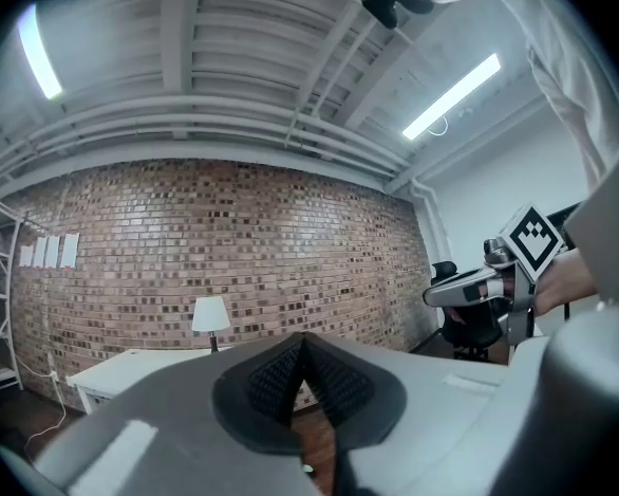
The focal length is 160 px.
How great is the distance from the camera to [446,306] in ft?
0.549

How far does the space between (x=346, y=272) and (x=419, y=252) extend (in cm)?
174.3

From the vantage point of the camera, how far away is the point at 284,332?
1.153 m

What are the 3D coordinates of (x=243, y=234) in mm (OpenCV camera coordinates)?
(-539, -115, 1240)

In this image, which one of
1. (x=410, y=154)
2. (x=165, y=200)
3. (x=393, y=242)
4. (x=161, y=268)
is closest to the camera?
(x=161, y=268)

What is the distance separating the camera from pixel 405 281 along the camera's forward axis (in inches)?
79.06

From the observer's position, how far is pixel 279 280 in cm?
125.9

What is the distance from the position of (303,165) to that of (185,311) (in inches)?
72.83

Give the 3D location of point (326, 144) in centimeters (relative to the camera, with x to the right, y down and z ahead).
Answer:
(19.4, -111.4, 155.0)

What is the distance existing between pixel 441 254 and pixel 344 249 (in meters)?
1.788

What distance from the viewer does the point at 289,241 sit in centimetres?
140.6

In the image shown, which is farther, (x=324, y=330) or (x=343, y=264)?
(x=343, y=264)

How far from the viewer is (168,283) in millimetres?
883

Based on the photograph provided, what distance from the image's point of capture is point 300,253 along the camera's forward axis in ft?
4.659

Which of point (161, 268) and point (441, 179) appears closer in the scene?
point (161, 268)

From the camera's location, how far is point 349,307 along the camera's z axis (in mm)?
1481

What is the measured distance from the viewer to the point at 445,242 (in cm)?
213.0

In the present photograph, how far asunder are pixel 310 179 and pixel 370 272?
126.0 centimetres

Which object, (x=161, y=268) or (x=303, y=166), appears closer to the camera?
(x=161, y=268)

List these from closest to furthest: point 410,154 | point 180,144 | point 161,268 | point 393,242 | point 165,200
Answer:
point 161,268, point 165,200, point 180,144, point 393,242, point 410,154

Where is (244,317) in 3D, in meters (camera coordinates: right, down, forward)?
(-0.476, 0.514, 1.058)

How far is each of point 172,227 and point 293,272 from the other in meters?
1.045

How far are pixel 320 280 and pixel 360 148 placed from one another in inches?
69.36
